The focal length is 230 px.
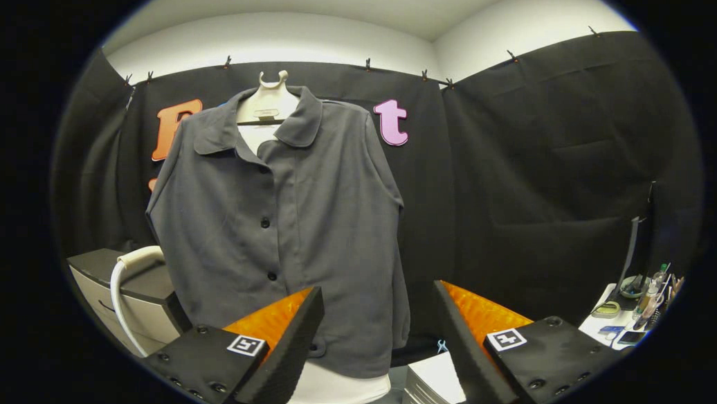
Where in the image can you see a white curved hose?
(115, 296)

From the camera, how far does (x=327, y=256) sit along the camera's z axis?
35.3 cm

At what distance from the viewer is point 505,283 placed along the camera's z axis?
88.9cm

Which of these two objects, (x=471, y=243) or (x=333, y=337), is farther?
(x=471, y=243)

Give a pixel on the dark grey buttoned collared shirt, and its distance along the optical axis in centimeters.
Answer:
(288,229), 34.3 centimeters

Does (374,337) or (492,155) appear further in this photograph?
(492,155)

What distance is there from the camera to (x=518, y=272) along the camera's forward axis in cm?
83.8

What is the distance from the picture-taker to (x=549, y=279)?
0.683 metres

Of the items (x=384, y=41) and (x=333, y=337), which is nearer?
(x=333, y=337)

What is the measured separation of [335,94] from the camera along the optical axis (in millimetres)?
1045

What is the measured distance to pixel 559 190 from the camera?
672 millimetres

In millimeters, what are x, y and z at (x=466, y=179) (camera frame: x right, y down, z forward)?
(566, -133, 1097)

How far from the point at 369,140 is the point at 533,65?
1.060 metres

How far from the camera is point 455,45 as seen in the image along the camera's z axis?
4.494 ft

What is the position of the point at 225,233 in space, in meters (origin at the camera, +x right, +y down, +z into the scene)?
(-0.213, 0.059, 0.317)

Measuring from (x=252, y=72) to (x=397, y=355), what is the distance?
199.4cm

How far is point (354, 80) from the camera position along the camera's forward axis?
3.535 feet

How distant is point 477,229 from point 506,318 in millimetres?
1108

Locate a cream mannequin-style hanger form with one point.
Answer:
(268, 104)

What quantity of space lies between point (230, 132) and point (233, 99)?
9.7 centimetres
